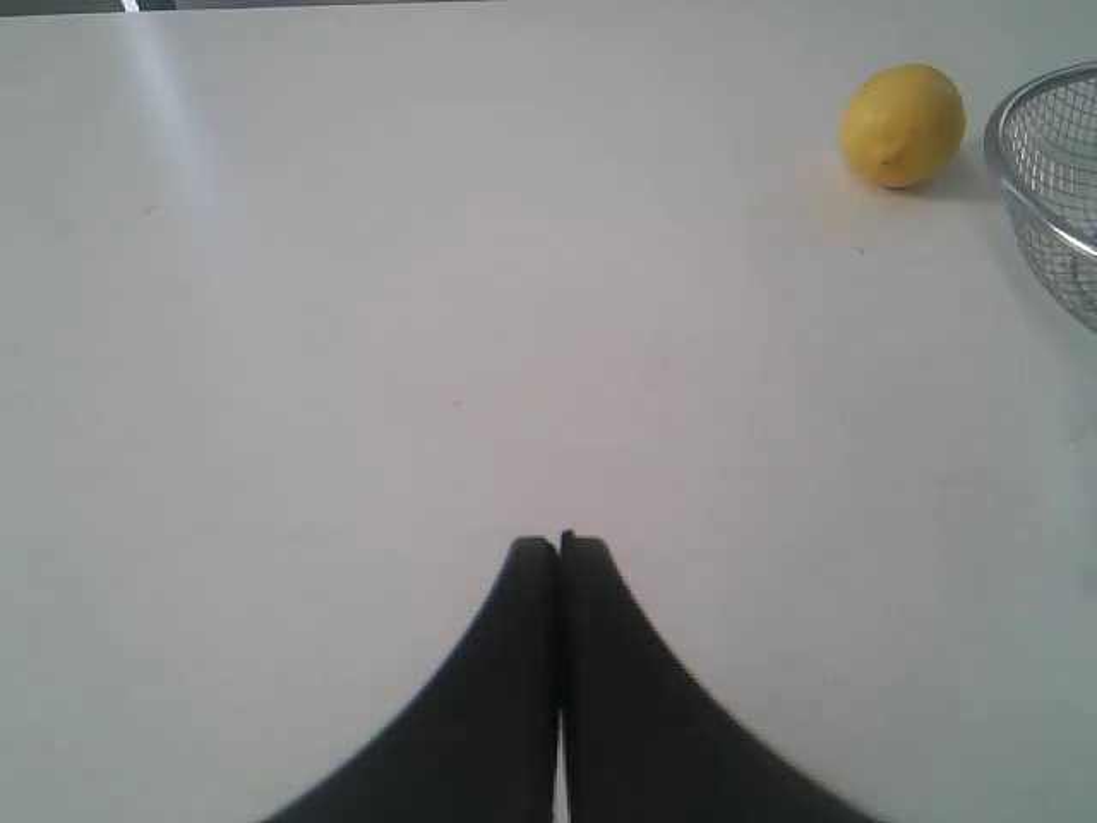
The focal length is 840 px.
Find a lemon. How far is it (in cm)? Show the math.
Position in the image: (900, 122)
Endpoints: (903, 66), (903, 187)
Span in the image = 187 - 66 = 121 px
Physical span: about 5.3 cm
Distance from the camera = focal length * physical span / span in the image = 840 * 5.3 / 121 = 36.8 cm
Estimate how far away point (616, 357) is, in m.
0.332
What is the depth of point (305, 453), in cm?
29.9
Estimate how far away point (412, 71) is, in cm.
55.5
